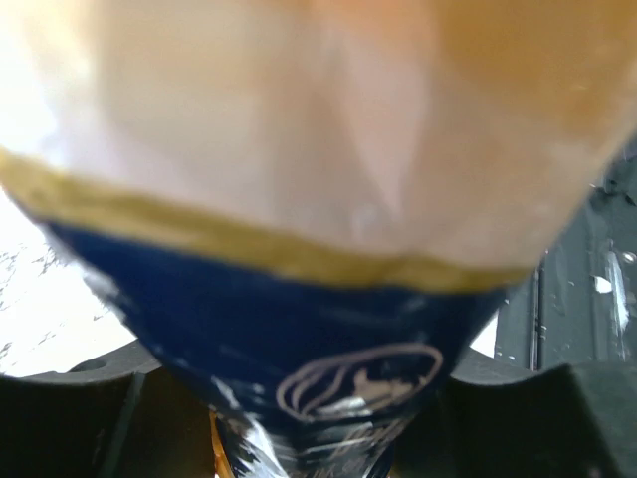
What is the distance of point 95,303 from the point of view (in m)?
0.314

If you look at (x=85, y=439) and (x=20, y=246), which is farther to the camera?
(x=20, y=246)

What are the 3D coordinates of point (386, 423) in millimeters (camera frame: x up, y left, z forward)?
(-31, -11, 66)

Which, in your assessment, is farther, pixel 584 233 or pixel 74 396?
pixel 584 233

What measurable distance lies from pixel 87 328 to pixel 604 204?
498 millimetres

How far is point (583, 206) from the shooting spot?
39.8cm

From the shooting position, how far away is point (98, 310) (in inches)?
12.26

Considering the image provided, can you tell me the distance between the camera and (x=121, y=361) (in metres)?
0.074

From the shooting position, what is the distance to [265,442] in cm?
6.6

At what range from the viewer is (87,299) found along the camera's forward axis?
0.316 metres

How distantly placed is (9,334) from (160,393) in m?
0.314

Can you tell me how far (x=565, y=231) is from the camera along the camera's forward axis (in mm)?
382

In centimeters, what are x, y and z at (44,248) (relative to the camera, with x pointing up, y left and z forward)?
(-0.4, 24.4, 34.0)

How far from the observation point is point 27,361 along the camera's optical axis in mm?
286

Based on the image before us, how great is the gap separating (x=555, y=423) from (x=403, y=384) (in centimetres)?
2.3

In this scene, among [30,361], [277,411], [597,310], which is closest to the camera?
[277,411]

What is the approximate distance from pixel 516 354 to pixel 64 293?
37.2 cm

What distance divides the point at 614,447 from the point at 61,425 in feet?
0.189

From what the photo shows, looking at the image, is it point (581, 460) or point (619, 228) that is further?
point (619, 228)

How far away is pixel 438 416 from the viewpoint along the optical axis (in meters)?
0.066

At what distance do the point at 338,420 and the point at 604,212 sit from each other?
443mm

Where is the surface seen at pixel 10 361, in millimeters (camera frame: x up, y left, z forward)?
(-87, 230, 285)

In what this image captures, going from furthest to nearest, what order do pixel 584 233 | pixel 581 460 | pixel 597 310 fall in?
pixel 584 233 → pixel 597 310 → pixel 581 460
